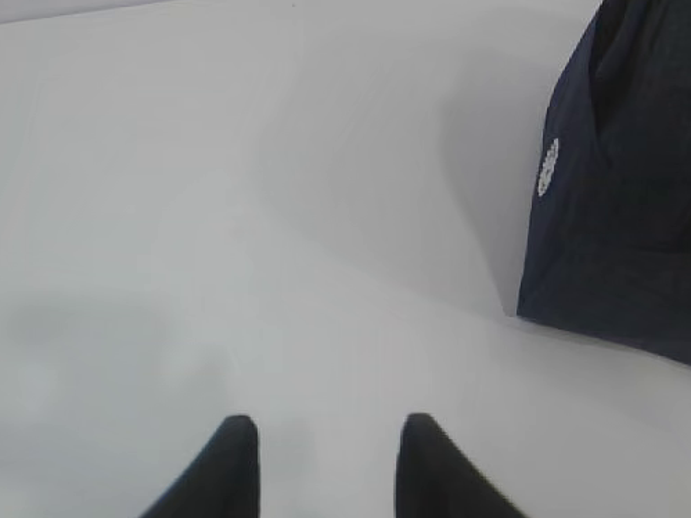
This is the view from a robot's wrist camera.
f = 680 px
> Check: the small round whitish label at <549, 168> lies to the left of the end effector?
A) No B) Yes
A
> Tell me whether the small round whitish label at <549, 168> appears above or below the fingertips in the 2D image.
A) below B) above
B
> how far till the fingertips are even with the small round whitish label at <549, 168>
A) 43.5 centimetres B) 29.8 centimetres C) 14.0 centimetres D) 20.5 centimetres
B
